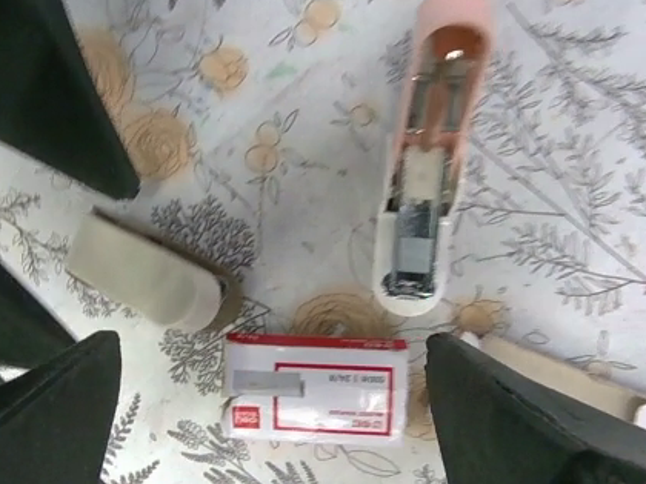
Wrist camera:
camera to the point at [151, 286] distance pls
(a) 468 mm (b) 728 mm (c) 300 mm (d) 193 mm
(d)
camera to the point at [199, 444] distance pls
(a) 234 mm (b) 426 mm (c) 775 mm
(a)
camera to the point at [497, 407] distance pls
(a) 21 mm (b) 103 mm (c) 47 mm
(b)
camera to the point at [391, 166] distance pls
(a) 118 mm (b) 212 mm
(b)
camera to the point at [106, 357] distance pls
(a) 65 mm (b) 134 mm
(b)
